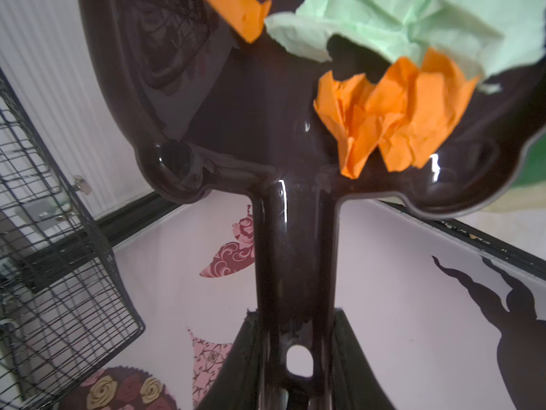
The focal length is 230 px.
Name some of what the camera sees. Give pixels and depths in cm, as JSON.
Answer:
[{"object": "dark dustpan", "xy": [243, 107], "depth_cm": 8.6}]

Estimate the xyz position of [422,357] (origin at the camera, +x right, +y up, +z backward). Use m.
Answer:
(0.174, -0.164, -0.257)

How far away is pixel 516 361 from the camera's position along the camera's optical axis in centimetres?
25.0

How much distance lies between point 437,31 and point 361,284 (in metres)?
0.314

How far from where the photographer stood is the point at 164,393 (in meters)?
0.233

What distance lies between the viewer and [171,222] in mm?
374

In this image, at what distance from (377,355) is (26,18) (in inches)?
18.99

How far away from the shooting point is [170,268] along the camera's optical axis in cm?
32.3

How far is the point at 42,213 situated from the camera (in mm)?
289

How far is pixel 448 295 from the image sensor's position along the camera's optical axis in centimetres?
30.9

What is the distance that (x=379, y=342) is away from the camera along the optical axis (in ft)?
0.881

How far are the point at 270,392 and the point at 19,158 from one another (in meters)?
0.349

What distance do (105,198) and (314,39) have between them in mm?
388

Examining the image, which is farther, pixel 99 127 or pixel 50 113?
pixel 99 127

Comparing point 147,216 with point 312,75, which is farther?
point 147,216

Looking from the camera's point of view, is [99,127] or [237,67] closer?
[237,67]

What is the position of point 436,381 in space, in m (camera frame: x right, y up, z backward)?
(0.179, -0.179, -0.241)

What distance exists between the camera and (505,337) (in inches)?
10.58
